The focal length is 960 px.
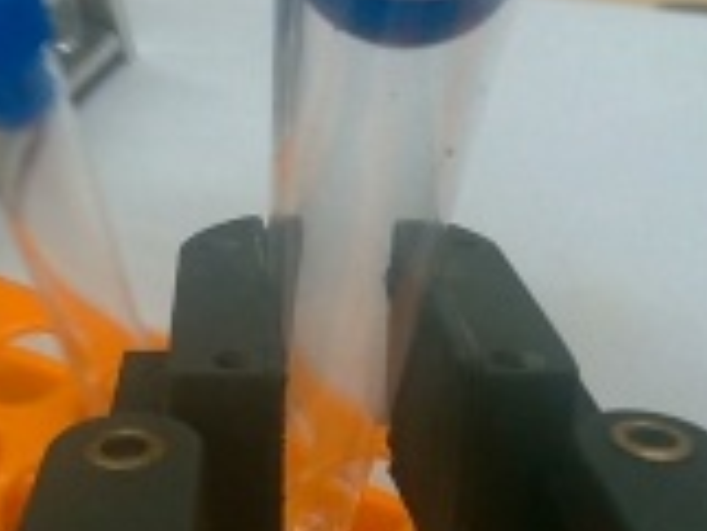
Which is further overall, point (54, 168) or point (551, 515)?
point (54, 168)

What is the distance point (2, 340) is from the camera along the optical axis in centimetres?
17.7

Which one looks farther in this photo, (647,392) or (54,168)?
(647,392)

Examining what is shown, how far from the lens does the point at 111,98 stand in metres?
0.311

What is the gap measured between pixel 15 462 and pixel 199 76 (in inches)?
7.41

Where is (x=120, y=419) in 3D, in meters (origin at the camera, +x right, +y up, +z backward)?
(-0.019, -0.013, -0.077)

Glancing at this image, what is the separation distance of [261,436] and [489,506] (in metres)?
0.020

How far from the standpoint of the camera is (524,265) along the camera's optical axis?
24.9 cm

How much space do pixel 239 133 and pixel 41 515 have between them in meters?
0.238

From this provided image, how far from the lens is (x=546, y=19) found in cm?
32.8

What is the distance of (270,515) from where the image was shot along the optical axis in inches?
3.11

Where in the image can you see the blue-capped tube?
(384, 133)

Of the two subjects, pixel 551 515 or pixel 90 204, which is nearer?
pixel 551 515

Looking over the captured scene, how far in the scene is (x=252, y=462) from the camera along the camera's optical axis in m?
0.076

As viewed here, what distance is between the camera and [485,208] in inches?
10.44

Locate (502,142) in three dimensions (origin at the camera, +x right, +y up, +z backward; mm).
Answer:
(42, 35, -285)

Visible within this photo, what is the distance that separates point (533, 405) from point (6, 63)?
79mm

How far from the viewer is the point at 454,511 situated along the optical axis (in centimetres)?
8.0
